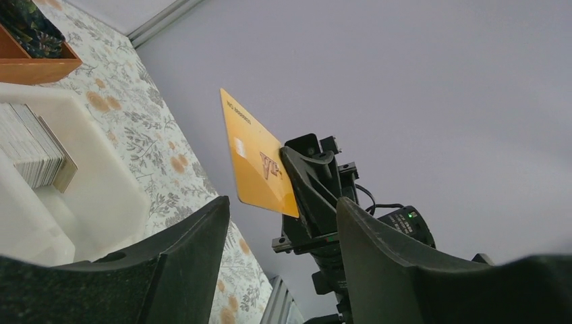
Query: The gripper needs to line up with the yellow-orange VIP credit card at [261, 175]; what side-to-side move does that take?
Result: Close to 0.011 metres to the left.
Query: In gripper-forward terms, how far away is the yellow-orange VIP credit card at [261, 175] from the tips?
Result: Close to 0.007 metres.
